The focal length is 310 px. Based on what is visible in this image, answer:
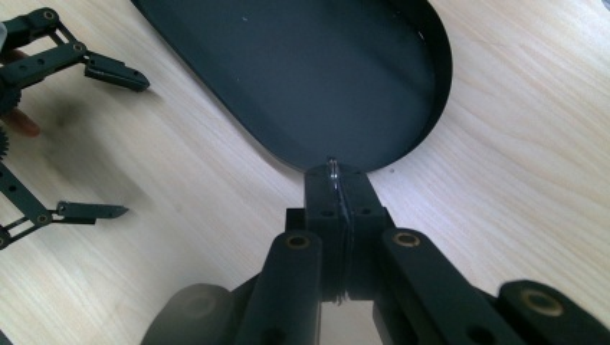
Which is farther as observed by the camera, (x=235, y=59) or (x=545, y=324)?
(x=235, y=59)

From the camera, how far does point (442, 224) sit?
228 millimetres

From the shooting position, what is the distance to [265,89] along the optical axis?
0.798 feet

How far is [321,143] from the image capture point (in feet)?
0.778

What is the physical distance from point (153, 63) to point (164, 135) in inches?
2.40

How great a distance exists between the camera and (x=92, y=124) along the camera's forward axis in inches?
9.74

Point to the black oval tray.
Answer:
(432, 108)

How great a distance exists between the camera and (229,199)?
0.773ft

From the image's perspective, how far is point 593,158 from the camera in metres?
0.230

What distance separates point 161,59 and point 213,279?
178 millimetres

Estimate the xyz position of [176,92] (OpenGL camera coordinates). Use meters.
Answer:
(-0.102, 0.063, -0.247)

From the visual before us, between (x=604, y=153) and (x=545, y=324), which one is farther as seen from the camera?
(x=604, y=153)

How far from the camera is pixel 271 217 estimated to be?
0.233m

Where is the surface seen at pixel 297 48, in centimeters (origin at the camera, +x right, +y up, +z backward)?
(-0.6, 9.8, -24.6)

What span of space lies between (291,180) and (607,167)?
0.233m

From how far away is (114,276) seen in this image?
23.2 cm

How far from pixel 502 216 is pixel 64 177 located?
1.100 feet
